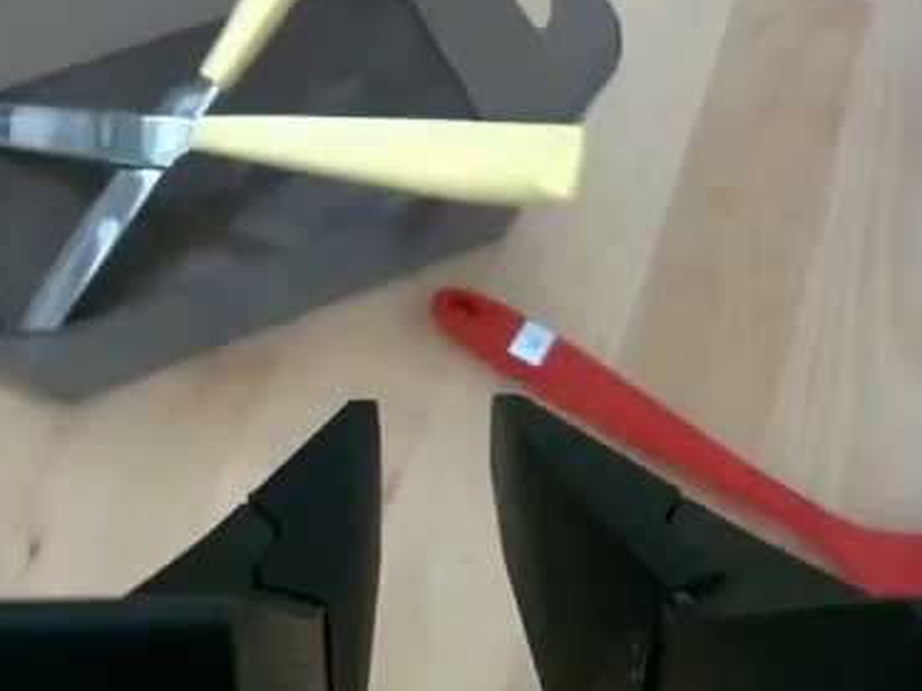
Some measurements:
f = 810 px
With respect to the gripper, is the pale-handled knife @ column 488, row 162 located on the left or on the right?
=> right
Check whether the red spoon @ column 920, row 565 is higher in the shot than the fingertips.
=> no
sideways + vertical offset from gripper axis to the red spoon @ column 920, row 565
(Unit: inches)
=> 5.5 right, 3.4 down
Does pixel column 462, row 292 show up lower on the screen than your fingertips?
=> no
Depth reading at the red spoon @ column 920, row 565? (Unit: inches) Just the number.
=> 8.3
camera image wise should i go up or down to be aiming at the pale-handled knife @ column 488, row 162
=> up
